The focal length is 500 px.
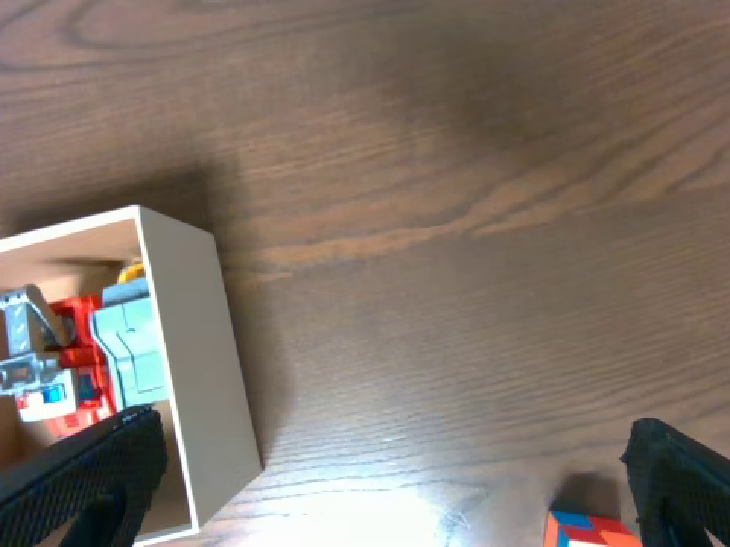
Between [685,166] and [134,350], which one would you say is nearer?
[134,350]

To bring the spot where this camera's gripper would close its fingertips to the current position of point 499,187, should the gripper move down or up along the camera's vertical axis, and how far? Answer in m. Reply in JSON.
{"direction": "up", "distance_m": 0.098}

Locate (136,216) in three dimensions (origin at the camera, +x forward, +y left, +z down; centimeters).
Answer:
(28.1, 12.7, -3.2)

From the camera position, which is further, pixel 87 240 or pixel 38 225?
pixel 38 225

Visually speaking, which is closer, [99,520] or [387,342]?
[99,520]

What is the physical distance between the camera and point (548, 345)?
346 millimetres

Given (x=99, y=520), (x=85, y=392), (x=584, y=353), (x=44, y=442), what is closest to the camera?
(x=99, y=520)

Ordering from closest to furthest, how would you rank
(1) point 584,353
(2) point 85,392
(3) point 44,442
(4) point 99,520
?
(4) point 99,520
(2) point 85,392
(1) point 584,353
(3) point 44,442

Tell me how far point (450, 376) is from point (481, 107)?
20.3 cm

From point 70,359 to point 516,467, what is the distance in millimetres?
298

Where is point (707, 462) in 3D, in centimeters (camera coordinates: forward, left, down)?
(7.0, -5.1, 2.8)

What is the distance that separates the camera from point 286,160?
387mm

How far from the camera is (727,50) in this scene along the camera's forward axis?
0.35m

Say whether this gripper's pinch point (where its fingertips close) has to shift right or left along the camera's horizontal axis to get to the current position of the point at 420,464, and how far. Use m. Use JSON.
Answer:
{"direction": "right", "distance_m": 0.035}

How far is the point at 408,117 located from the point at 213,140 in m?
0.15

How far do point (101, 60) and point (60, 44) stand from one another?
41 mm

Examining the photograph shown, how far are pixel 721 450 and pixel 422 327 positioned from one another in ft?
0.73

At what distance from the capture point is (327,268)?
374mm

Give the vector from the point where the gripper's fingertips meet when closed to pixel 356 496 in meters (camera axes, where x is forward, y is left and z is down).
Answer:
(0.259, 0.010, 0.125)

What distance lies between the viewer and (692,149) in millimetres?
345

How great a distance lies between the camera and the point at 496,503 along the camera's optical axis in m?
0.34

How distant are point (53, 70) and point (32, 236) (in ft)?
0.66

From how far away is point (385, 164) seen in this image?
376mm

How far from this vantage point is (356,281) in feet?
1.21

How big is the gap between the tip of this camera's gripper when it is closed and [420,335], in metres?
0.27

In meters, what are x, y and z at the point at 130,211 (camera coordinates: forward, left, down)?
(0.283, 0.131, -0.035)

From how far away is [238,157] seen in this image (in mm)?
393
